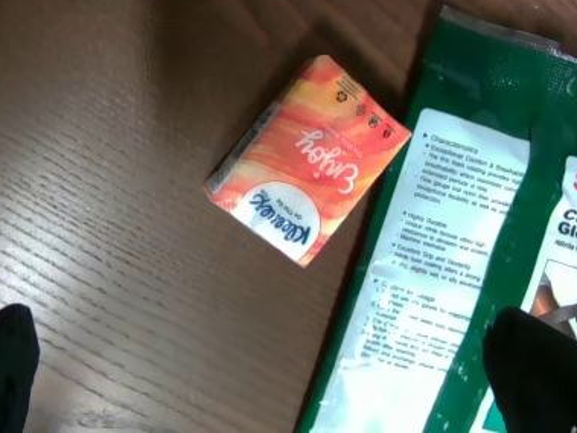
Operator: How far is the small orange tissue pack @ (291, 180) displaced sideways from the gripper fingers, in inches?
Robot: 0.6 inches right
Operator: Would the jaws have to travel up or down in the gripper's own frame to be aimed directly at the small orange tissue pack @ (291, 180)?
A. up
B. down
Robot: B. down
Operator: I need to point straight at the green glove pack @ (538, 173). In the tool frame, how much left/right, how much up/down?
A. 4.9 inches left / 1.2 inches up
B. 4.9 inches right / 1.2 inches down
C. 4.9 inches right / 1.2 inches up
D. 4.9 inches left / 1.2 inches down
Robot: B. 4.9 inches right / 1.2 inches down
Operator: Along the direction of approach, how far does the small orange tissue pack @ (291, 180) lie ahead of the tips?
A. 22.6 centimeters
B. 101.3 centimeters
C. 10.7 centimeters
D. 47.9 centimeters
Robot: C. 10.7 centimeters
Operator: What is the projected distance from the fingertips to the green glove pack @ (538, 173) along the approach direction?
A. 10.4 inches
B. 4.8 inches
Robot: B. 4.8 inches
